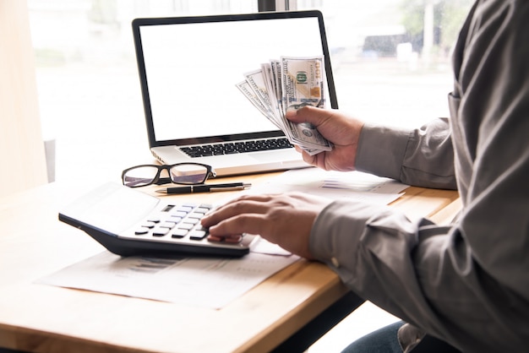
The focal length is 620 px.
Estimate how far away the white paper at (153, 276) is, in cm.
76.9
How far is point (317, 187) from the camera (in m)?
1.193
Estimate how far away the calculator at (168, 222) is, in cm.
85.2
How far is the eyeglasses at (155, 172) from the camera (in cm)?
124.7
